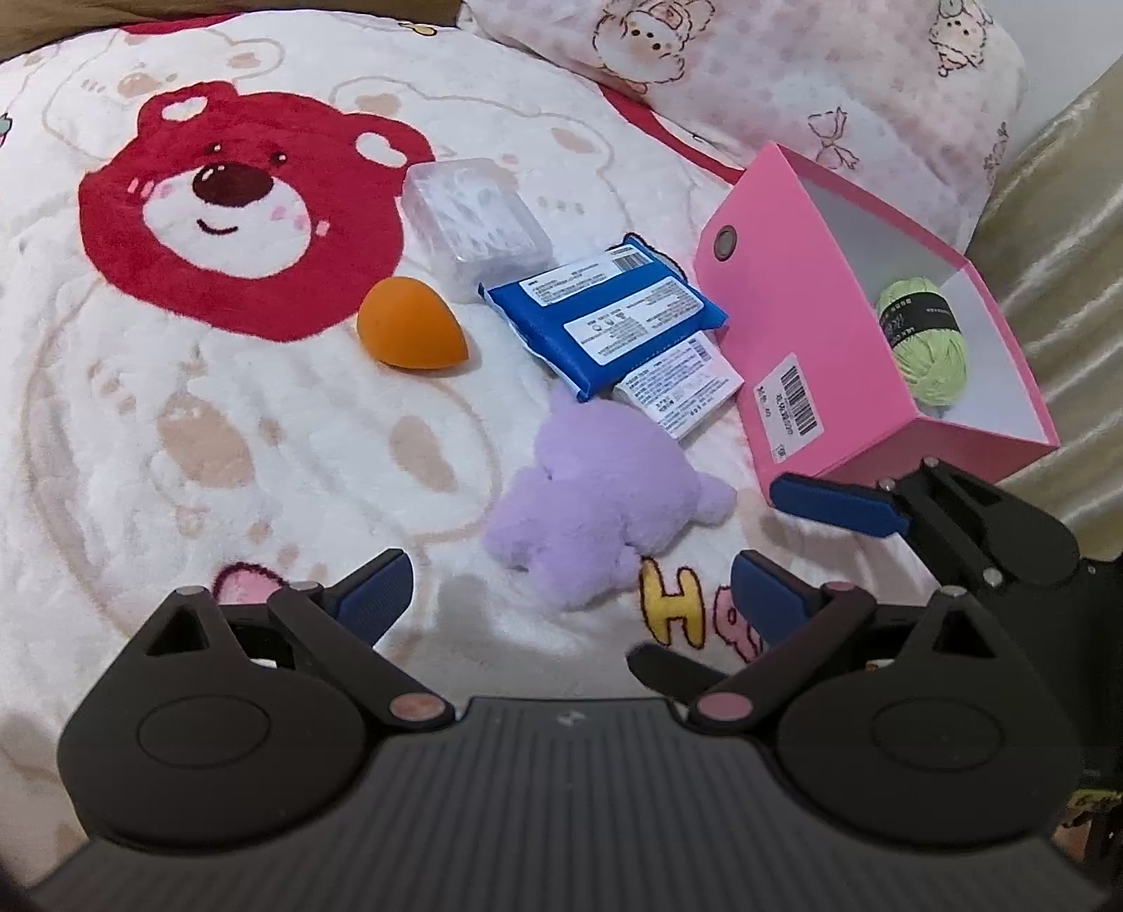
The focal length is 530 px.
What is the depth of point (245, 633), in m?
0.079
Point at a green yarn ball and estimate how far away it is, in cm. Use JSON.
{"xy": [925, 344], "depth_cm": 35.3}
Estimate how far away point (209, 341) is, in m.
0.193
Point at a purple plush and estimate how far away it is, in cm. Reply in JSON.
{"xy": [597, 499], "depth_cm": 20.3}
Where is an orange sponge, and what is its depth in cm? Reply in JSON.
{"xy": [408, 325], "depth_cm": 21.5}
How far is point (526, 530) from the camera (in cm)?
19.2
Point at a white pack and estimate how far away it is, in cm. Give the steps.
Pixel: (685, 390)
Opposite edges: (657, 356), (707, 419)
Span in the image = sqrt((707 - 657)^2 + (419 - 356)^2) = 80 px
Real span ≈ 4.1 cm
Distance = focal length * real span / span in the image = 530 * 4.1 / 80 = 27.2 cm
